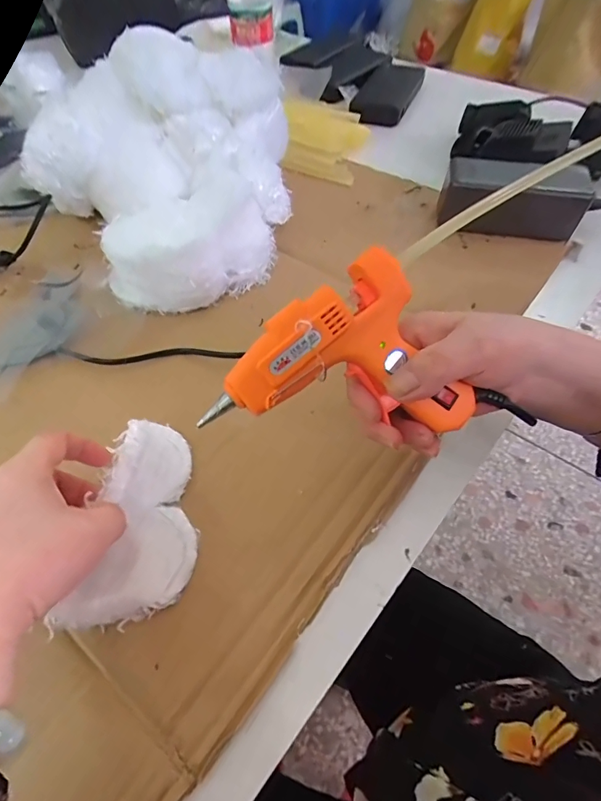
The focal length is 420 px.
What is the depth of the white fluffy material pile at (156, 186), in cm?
41.8
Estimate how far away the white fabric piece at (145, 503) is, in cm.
27.5
